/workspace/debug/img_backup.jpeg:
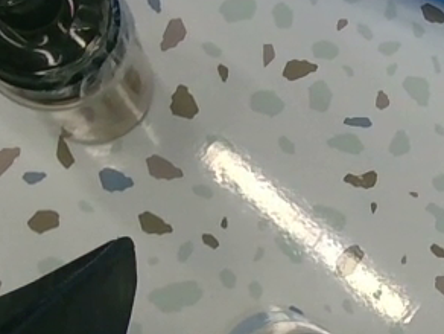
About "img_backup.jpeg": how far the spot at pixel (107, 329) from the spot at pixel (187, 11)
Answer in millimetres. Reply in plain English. Straight line: 251 mm.
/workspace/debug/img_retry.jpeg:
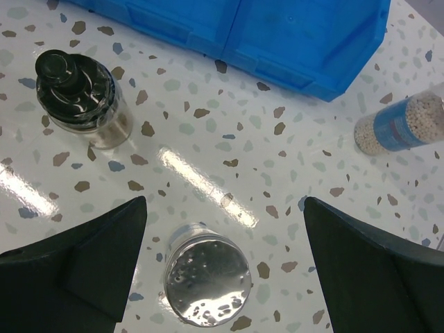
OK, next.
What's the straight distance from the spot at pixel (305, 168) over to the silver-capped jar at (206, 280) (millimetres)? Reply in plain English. Just about 236 mm.
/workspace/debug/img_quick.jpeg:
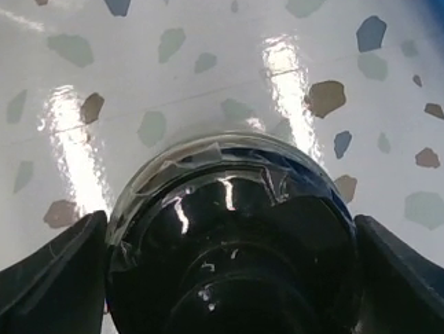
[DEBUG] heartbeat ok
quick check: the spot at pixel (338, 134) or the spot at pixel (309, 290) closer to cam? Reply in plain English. The spot at pixel (309, 290), it seems.
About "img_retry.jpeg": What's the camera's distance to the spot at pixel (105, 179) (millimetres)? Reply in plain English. Approximately 311 mm.
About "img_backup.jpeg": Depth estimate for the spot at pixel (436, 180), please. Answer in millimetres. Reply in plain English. It's about 338 mm away.
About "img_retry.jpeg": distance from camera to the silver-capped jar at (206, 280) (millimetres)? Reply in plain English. Close to 175 mm.
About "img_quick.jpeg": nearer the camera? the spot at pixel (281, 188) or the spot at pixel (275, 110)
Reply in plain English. The nearer one is the spot at pixel (281, 188).
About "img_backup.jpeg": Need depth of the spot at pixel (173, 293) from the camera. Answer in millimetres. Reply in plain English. Roughly 328 mm from the viewpoint.
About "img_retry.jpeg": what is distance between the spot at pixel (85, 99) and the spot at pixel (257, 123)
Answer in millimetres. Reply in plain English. Best guess: 211 mm.
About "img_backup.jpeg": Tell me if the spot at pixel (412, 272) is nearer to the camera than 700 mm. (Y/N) Y.
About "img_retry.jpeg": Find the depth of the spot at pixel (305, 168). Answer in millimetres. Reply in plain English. Approximately 365 mm.
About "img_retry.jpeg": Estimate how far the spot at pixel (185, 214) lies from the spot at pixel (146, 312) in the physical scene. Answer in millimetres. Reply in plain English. Just about 116 mm.
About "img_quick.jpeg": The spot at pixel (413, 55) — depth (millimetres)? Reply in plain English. I'd say 224 mm.
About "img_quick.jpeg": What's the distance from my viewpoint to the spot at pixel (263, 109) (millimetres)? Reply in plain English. Close to 227 mm.
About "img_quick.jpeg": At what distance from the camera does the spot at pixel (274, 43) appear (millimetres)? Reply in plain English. It's about 224 mm away.
